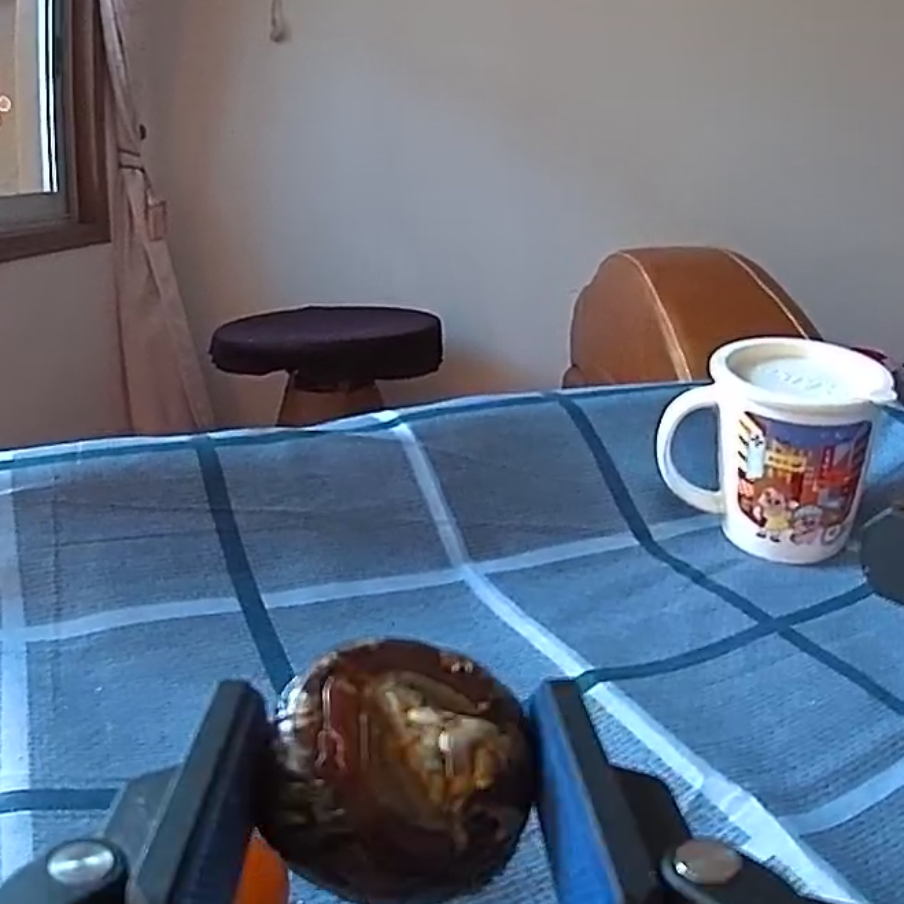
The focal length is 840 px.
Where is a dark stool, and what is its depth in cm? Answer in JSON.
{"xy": [338, 353], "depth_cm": 204.2}
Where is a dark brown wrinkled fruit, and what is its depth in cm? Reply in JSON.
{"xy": [399, 767], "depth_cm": 10.1}
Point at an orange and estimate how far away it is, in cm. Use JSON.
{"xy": [269, 892], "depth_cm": 19.3}
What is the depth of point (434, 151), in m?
2.338
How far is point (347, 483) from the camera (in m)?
0.418
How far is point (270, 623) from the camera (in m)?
0.349
